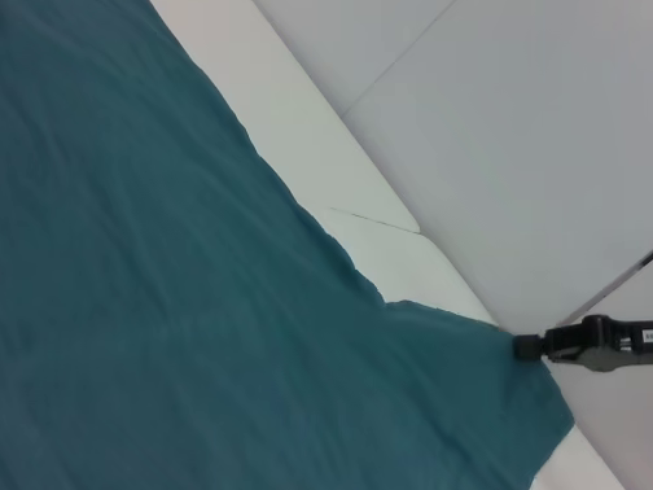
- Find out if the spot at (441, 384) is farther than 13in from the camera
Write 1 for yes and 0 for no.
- 1
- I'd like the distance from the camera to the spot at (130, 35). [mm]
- Depth: 631mm.
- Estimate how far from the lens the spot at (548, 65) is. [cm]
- Approximately 84.6cm.
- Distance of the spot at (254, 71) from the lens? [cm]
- Looks like 83.6cm.
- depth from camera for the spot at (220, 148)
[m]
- About 0.607m.
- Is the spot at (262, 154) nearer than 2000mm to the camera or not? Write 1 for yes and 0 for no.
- 1
